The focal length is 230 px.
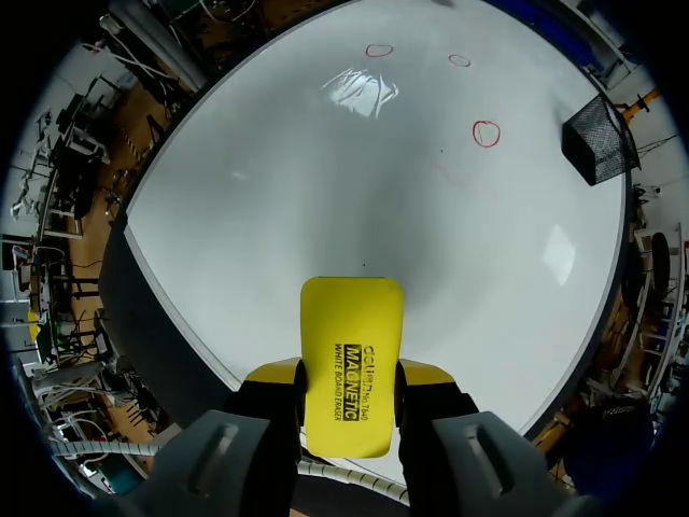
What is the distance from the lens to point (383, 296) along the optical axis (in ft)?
0.314

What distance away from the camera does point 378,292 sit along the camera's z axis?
0.315ft

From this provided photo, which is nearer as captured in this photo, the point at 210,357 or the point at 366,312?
the point at 366,312

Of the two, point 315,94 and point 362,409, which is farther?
point 315,94

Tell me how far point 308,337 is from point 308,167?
0.144 meters

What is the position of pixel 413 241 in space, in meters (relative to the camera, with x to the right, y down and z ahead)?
(0.049, -0.017, 0.170)

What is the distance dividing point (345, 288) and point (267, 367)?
0.160 feet

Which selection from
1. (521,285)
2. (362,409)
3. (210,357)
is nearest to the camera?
(362,409)

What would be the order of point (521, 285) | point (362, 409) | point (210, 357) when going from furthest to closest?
point (210, 357) > point (521, 285) > point (362, 409)

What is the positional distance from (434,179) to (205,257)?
0.218 meters

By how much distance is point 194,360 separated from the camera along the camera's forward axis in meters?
0.184

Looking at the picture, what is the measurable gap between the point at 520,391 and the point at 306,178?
29.4cm

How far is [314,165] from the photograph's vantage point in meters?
0.179

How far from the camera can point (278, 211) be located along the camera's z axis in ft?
0.589

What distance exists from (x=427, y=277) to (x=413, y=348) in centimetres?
5.8

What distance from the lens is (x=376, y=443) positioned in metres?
0.087

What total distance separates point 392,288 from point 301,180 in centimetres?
12.9

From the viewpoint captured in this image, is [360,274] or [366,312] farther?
[360,274]

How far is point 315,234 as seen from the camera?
0.176 meters

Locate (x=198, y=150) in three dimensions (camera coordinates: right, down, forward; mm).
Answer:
(-172, -129, 191)

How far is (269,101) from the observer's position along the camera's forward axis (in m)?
0.187

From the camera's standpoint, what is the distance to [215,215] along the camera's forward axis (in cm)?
18.5

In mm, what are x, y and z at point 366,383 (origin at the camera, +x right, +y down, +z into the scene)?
(7, 52, 89)
